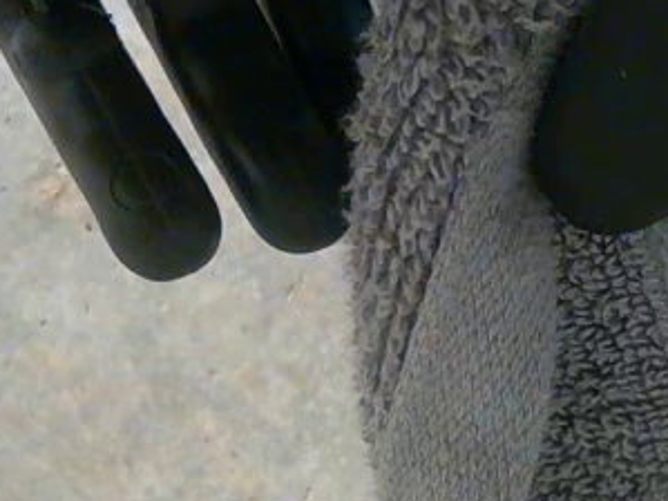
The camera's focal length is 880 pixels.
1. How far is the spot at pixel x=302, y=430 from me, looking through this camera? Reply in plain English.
The spot at pixel x=302, y=430 appears at a camera distance of 575 millimeters.
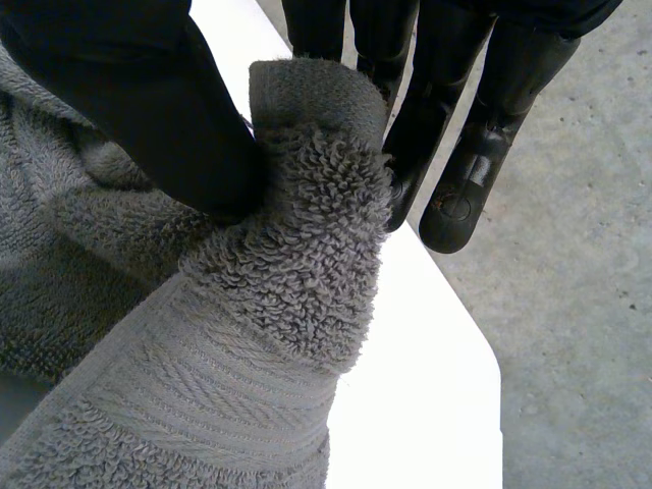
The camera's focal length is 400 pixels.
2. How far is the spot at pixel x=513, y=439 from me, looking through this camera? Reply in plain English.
The spot at pixel x=513, y=439 appears at a camera distance of 713 millimeters.
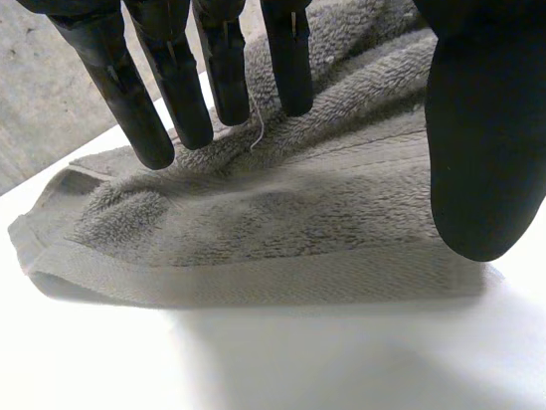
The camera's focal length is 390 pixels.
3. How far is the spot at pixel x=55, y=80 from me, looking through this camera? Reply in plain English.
The spot at pixel x=55, y=80 appears at a camera distance of 595 millimeters.
